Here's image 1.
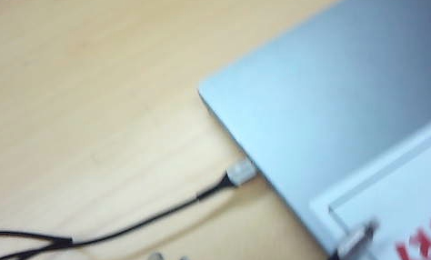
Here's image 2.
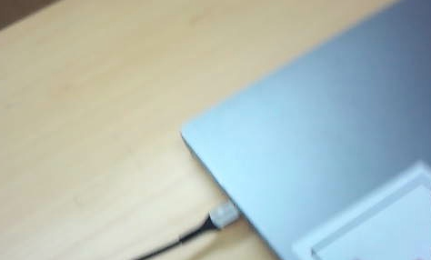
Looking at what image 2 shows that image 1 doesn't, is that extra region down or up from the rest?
up
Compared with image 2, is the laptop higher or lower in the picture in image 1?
higher
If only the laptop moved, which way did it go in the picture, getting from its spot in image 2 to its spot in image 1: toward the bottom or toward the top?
toward the top
